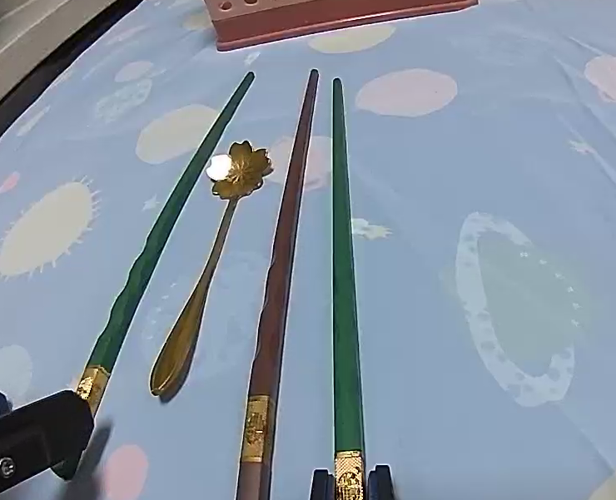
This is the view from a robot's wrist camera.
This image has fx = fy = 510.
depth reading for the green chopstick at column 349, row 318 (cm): 15.4
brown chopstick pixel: column 280, row 293
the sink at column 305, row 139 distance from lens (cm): sink not visible
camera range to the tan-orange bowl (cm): not visible
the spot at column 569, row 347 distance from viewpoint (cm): 12.8
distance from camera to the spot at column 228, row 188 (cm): 21.5
